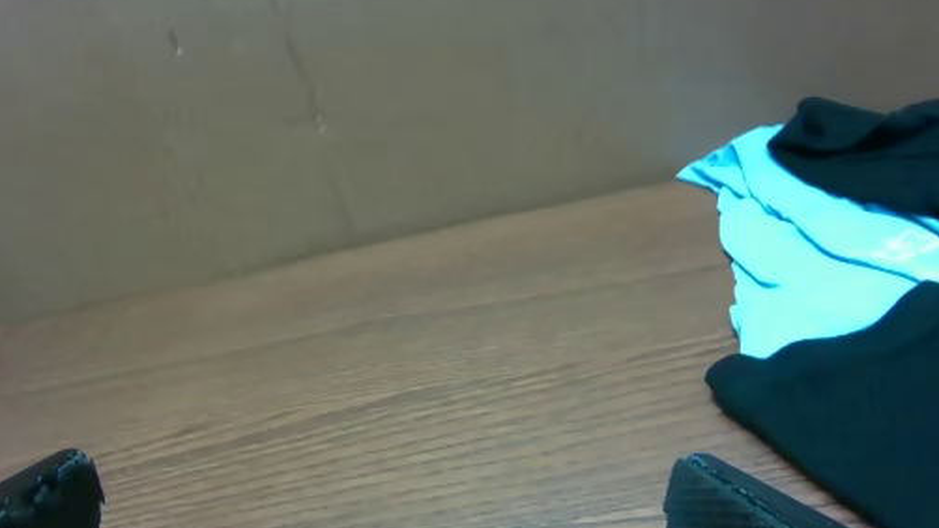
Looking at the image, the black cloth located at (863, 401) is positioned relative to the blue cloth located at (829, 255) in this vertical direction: down.
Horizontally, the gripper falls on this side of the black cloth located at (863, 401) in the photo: left
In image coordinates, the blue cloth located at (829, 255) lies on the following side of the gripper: right.
